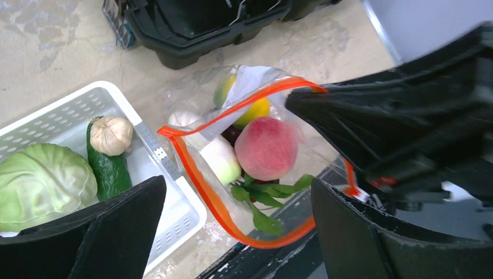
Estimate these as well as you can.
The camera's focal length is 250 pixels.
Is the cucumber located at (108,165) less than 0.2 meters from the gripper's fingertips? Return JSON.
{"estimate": false}

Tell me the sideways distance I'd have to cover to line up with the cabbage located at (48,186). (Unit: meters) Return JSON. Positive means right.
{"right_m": -0.193}

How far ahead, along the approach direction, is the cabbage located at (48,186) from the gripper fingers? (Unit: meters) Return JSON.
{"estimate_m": 0.050}

